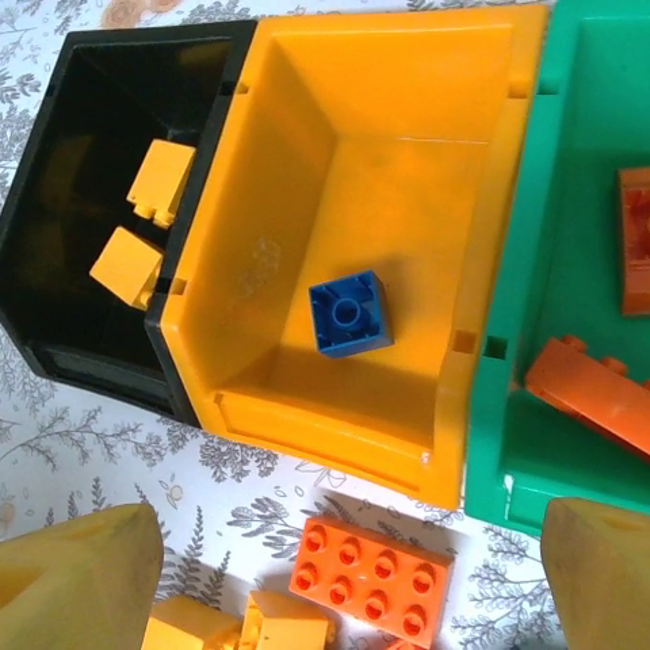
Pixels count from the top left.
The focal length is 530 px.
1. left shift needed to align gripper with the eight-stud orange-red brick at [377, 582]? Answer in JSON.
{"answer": false}
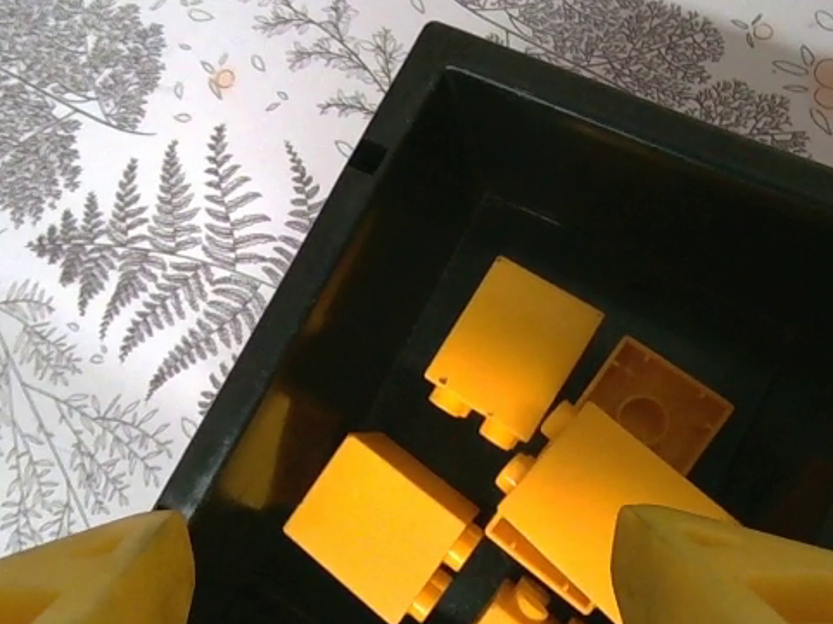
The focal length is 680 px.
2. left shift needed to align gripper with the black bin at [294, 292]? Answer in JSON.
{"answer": true}
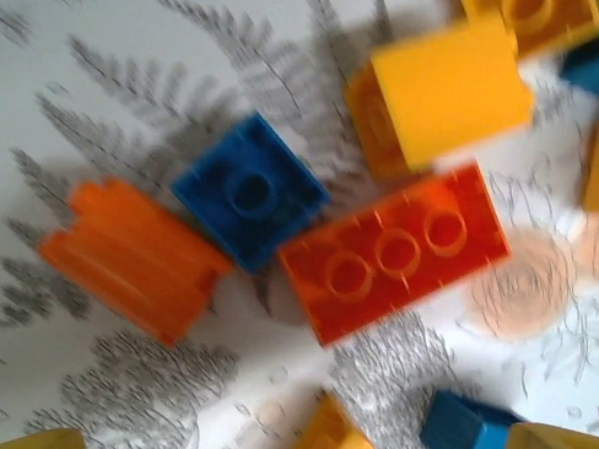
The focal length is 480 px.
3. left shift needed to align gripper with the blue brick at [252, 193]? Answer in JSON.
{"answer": true}
